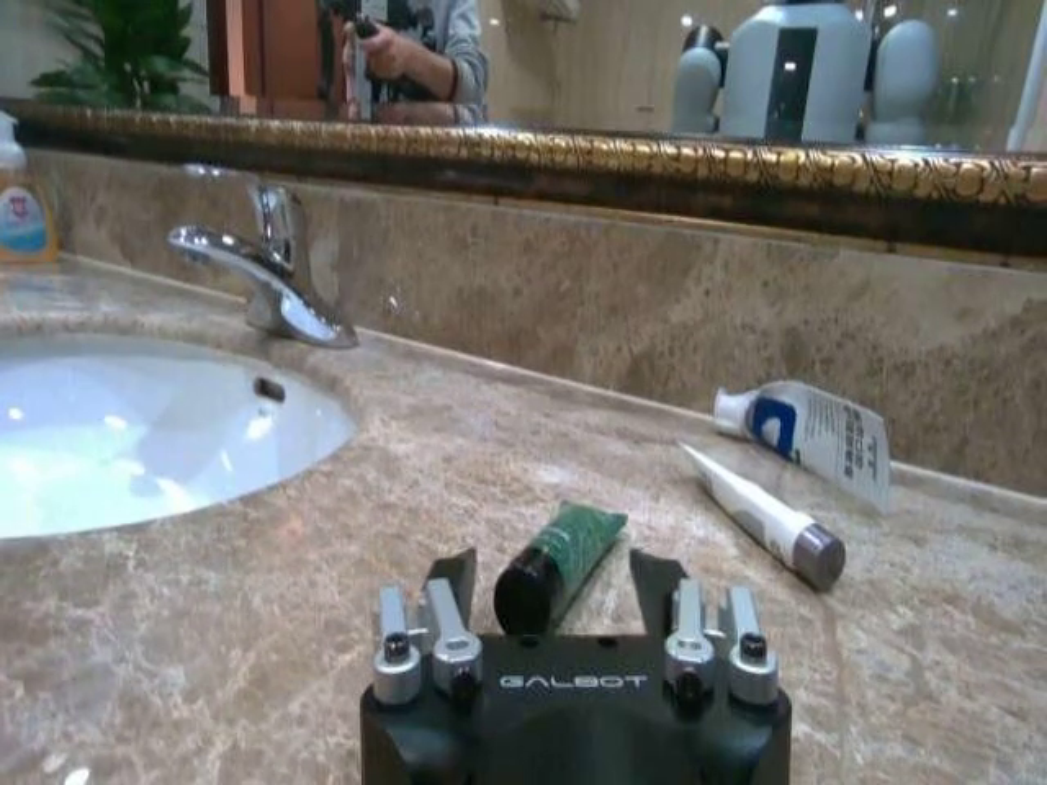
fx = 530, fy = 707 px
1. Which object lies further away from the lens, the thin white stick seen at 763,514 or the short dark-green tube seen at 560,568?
thin white stick
